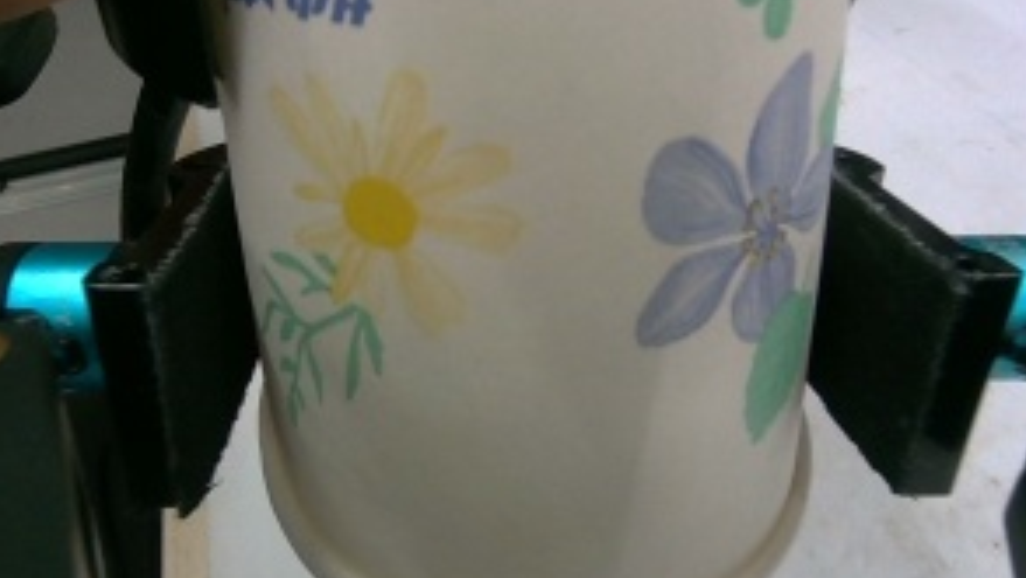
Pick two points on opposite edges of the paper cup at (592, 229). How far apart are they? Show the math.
Real size ≈ 6.1 cm
Opposite edges: (243, 229), (821, 229)
Size in the image = 821 - 243 = 578 px
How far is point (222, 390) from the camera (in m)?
0.091
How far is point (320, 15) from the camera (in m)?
0.065
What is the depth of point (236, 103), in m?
0.076
